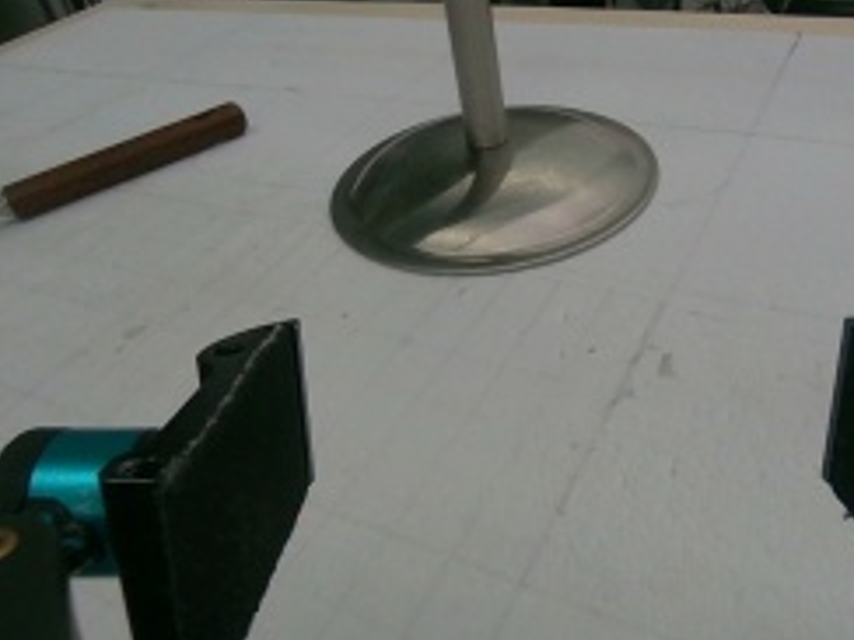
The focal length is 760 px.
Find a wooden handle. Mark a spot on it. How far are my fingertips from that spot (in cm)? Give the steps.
Where the fingertips would meet: pixel (549, 382), depth ≈ 11.2 cm
Wooden handle: pixel (61, 187), depth ≈ 37.8 cm
Ahead = object depth − fingertip depth = 37.8 − 11.2 = 26.6 cm
Right of the fingertips ≈ -22.3 cm
Down from the fingertips ≈ -8.2 cm
Distance = √(ahead² + right² + down²) = √(26.6² + (-22.3)² + (-8.2)²) = 35.7 cm
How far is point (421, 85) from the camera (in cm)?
44.4
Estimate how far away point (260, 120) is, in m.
0.43
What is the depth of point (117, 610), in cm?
19.8
